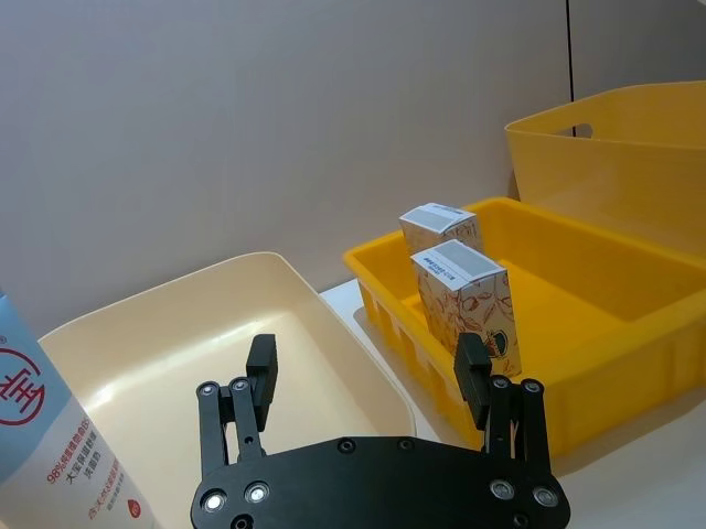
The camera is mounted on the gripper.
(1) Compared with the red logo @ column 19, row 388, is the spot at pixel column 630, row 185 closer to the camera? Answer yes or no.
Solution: No.
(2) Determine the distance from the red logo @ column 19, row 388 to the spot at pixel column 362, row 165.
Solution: 37.5 cm.
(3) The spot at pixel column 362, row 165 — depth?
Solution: 48.9 cm.
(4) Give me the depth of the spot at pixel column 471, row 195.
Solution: 55.7 cm.
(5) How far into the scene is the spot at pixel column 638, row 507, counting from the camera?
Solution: 21.7 cm.
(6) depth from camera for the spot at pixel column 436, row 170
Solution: 52.6 cm.
